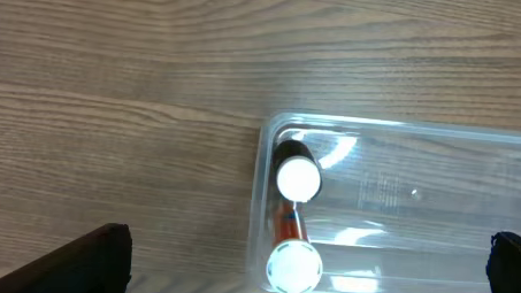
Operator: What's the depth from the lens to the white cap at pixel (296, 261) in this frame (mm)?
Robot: 180 millimeters
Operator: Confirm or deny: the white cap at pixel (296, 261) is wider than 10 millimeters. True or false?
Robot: true
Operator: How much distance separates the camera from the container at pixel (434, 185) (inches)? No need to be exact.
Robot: 15 inches
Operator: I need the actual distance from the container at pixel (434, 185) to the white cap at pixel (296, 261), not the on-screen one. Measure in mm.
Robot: 240 millimeters
